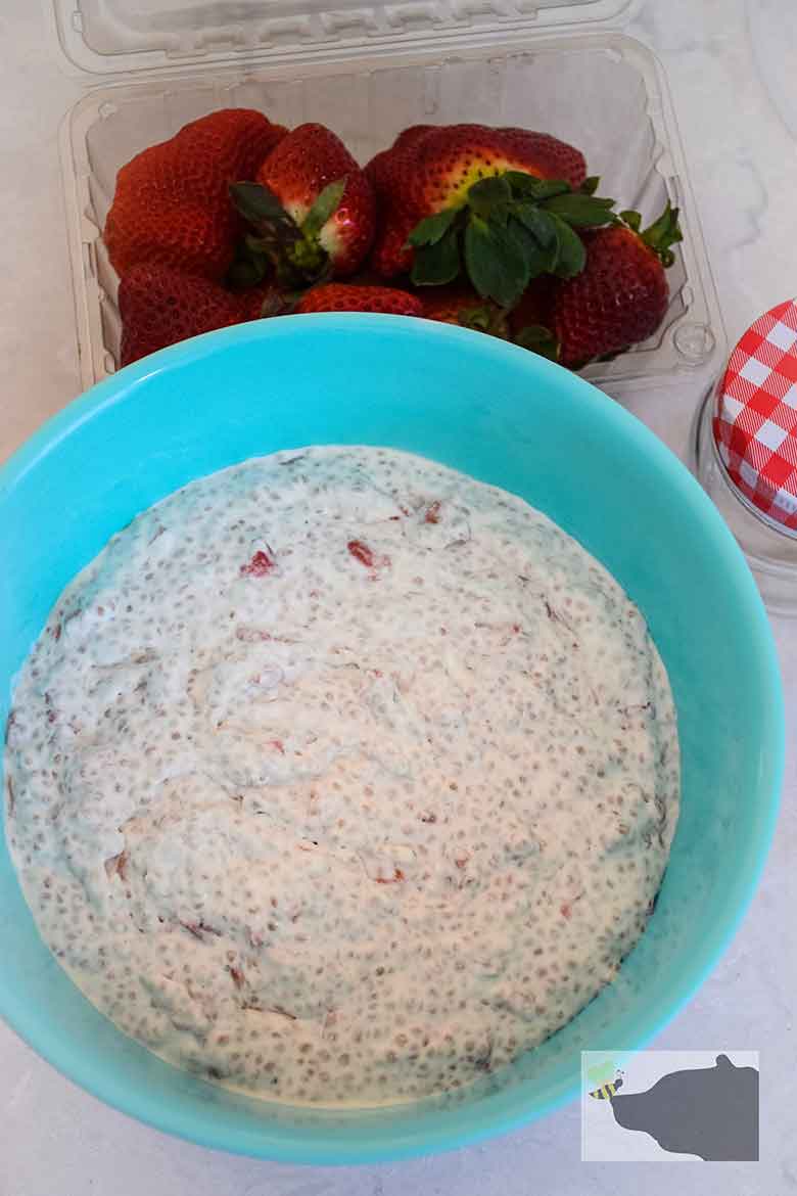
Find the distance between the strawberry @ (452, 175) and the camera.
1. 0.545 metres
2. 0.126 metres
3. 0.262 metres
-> 1. 0.545 metres
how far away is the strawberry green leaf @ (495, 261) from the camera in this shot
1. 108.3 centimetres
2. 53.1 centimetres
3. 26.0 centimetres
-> 2. 53.1 centimetres
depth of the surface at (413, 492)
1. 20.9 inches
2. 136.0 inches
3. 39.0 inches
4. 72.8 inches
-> 1. 20.9 inches
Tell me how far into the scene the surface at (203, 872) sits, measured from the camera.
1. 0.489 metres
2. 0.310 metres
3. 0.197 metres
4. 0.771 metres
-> 1. 0.489 metres
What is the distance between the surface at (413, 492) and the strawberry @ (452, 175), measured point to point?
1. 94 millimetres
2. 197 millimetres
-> 1. 94 millimetres
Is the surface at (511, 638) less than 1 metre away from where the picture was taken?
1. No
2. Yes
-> 2. Yes
